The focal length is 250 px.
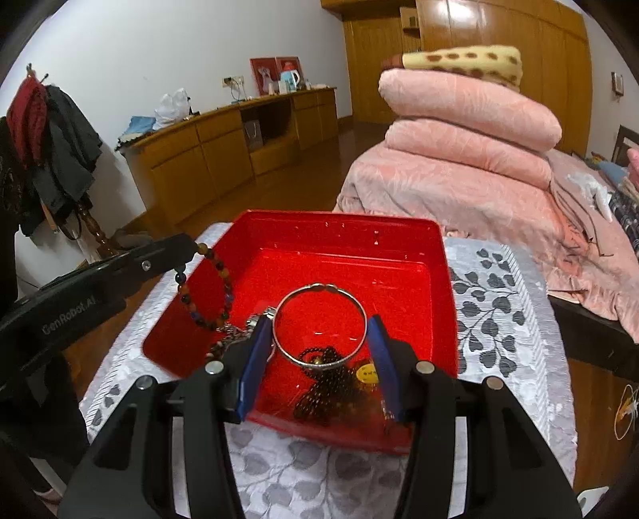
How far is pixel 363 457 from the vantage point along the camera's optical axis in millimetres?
146

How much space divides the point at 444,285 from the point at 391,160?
0.64 metres

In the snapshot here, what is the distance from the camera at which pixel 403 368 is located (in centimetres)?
7.8

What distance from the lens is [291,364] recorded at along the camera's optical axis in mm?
216

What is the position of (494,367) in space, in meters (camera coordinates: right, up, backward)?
(0.170, -0.103, -0.179)

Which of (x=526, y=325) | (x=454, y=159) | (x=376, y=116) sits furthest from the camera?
(x=376, y=116)

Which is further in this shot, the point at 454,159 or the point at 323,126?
the point at 323,126

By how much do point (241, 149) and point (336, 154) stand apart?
904mm

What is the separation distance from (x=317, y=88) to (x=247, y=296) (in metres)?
2.46

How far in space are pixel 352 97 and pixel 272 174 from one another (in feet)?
8.22

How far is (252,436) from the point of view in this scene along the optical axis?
16.6 cm

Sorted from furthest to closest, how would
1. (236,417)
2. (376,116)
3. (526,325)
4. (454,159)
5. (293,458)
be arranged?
(376,116) > (454,159) > (526,325) > (293,458) > (236,417)

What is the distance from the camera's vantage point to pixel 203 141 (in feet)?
4.34

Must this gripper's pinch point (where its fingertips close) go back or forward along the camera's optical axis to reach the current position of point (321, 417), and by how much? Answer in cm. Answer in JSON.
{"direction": "forward", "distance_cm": 4.5}

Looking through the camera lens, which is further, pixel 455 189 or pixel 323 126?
pixel 323 126

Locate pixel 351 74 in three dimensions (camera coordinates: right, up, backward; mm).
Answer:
(479, 2925, -2976)

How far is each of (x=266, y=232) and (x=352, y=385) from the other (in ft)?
0.74

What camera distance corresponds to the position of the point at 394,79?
2.030ft

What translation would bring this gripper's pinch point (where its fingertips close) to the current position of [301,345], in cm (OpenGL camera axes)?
(-2.0, -4.6, -10.6)

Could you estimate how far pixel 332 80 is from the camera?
2.77 meters

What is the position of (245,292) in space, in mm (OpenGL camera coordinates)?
(-95, -38, -299)

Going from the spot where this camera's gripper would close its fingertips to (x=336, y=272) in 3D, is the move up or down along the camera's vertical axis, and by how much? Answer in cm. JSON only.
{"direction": "up", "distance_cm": 2.3}

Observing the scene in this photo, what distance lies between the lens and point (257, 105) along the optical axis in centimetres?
153.7

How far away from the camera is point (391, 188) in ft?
2.14

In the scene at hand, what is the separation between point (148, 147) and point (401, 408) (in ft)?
5.12

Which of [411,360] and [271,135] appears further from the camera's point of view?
[271,135]

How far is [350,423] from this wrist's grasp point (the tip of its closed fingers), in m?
0.11
